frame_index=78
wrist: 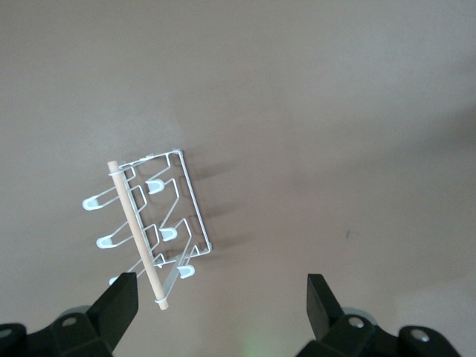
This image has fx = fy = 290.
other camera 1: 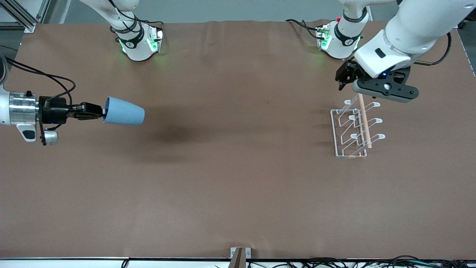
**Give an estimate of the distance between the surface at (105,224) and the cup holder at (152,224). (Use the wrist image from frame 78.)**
approx. 10.6 cm

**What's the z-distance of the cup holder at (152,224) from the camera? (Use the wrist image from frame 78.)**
approx. 62.3 cm

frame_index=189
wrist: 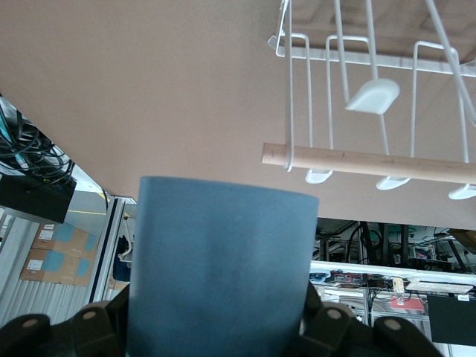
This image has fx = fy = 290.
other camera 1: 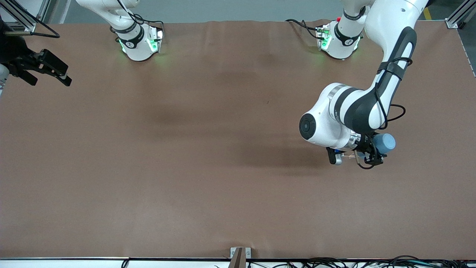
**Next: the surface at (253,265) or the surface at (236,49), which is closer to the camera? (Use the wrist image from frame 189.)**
the surface at (253,265)

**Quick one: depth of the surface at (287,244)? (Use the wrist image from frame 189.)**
approx. 9.8 cm

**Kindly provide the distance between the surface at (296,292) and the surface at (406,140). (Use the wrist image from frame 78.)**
approx. 40.1 cm

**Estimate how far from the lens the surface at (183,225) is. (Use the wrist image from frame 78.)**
approx. 62.3 cm

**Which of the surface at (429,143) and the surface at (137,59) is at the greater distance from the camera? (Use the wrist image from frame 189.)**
the surface at (429,143)

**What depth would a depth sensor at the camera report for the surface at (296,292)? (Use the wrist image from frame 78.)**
approx. 65.2 cm

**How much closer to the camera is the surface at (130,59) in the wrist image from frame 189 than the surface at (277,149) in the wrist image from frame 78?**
23.6 cm

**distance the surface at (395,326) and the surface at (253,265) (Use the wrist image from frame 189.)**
approx. 5.7 cm

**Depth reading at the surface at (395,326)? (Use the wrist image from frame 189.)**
approx. 10.1 cm

